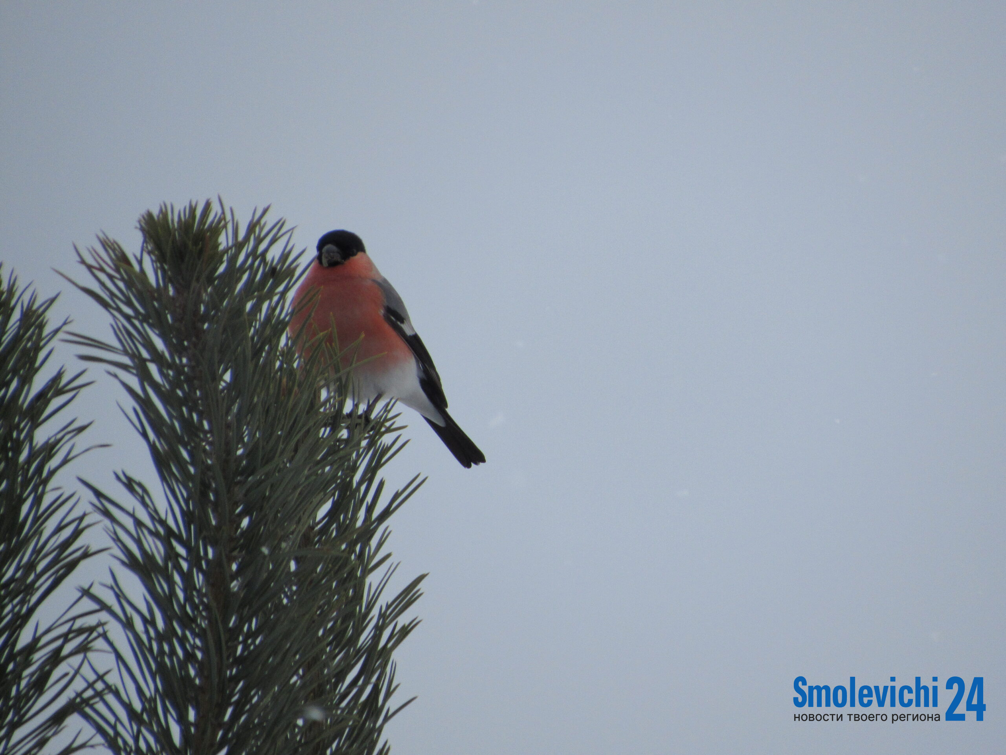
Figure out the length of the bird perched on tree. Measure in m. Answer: 0.145 meters
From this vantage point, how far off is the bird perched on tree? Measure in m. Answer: 0.529 meters
